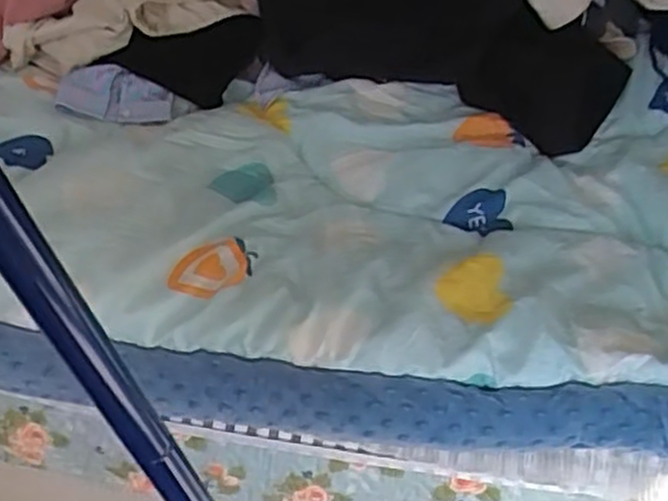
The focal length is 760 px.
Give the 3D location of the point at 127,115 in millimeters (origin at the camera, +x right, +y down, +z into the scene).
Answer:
(-254, -167, 920)

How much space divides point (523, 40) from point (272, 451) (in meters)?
0.58

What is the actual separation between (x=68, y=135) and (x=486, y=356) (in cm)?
54.5

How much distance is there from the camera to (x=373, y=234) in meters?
0.84

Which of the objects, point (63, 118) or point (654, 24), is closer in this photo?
point (63, 118)

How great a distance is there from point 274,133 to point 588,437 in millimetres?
485

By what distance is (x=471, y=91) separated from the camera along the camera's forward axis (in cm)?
96.4

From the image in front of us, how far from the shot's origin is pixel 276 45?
3.198 feet

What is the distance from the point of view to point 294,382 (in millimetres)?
728

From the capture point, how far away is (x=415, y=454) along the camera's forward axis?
742 millimetres

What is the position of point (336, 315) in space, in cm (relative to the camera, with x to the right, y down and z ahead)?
(0.3, 6.4, 74.7)

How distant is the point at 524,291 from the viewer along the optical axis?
777 mm

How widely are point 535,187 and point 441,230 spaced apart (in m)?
0.13

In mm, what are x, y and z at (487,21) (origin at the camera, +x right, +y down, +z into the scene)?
(189, -284, 943)

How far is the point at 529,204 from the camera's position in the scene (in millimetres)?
867

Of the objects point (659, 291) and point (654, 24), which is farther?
point (654, 24)

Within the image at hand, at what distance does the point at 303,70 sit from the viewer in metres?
0.98

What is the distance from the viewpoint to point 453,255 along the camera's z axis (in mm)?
812

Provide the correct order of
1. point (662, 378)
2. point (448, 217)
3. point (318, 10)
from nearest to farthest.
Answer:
point (662, 378) → point (448, 217) → point (318, 10)

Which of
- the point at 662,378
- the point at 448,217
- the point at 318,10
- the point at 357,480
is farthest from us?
the point at 318,10

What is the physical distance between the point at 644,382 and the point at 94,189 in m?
0.58

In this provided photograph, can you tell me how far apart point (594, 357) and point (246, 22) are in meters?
0.60

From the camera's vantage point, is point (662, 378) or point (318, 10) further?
point (318, 10)
